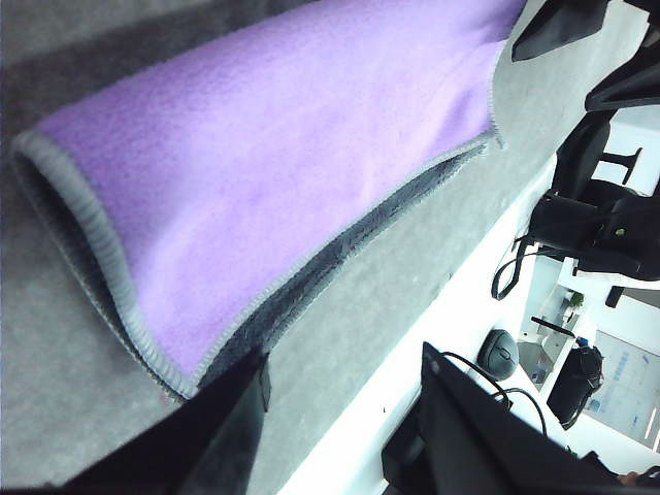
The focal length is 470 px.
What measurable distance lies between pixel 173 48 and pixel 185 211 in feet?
0.146

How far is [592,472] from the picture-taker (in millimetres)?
72

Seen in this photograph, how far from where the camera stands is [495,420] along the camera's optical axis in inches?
3.40

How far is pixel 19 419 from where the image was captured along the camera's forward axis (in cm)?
13.6

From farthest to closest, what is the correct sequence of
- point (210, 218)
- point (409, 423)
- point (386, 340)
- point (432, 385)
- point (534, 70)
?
point (409, 423), point (534, 70), point (386, 340), point (210, 218), point (432, 385)

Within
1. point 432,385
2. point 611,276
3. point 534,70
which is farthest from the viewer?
point 611,276

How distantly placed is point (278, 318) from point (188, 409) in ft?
0.355

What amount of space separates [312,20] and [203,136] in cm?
5.4

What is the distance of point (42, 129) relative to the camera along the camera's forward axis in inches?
3.82

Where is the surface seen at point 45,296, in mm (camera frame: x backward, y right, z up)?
(-129, -81, -14)

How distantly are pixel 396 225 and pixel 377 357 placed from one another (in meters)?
0.108

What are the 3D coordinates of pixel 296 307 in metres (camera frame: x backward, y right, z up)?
(-0.203, -0.020, -0.026)

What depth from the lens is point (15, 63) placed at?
10.2 cm

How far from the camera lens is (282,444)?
0.884 feet

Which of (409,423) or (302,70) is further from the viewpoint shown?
(409,423)

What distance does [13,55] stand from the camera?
4.00 inches

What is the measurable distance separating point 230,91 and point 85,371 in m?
0.098

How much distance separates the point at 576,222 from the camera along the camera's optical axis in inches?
19.58

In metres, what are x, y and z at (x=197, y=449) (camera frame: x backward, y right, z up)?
(-0.077, -0.024, -0.033)

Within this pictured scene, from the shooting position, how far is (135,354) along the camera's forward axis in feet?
0.477

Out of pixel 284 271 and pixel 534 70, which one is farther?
pixel 534 70

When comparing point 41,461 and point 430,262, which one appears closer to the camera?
point 41,461

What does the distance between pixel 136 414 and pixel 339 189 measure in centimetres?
11.9
